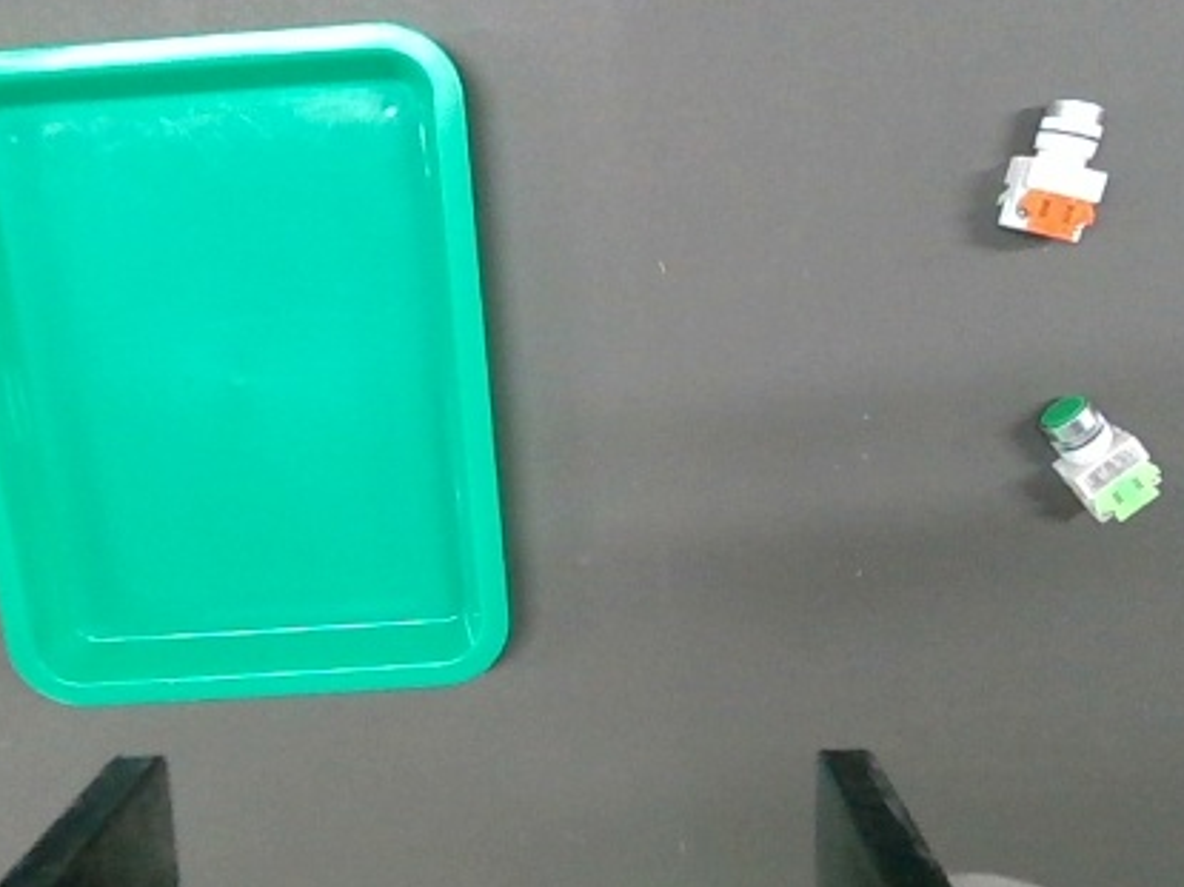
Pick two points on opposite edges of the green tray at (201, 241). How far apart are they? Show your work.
Real size ≈ 33.3 cm
Edges: (177, 38), (234, 698)
Size in the image = sqrt((234 - 177)^2 + (698 - 38)^2) = 662 px
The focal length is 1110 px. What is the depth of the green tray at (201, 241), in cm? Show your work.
Distance from the camera = focal length * real size / size in the image = 1110 * 33.3 / 662 = 55.8 cm
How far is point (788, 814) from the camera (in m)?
0.629
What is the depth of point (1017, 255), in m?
0.555
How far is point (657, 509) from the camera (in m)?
0.587
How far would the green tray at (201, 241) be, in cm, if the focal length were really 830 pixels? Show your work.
Distance from the camera = focal length * real size / size in the image = 830 * 33.3 / 662 = 41.8 cm
